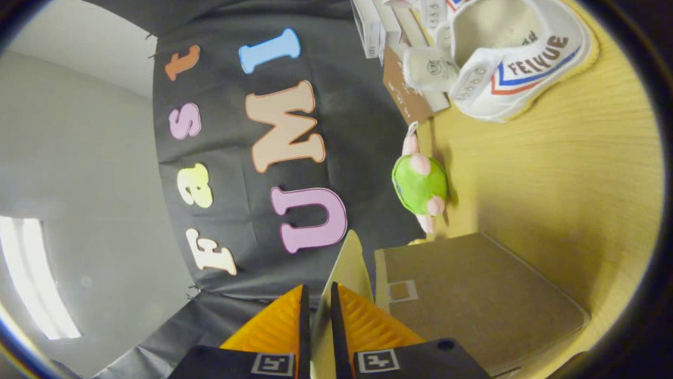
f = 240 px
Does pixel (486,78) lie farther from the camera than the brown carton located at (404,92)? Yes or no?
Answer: No.
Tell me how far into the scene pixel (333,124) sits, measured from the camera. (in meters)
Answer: Somewhere near 0.907 meters.
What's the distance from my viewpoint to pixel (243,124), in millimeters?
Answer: That's 979 millimeters.
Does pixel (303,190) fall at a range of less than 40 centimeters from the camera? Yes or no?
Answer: No.
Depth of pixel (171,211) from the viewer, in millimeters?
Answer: Maybe 1193 millimeters.
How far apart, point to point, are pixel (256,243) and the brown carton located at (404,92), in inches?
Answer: Approximately 38.6 inches.
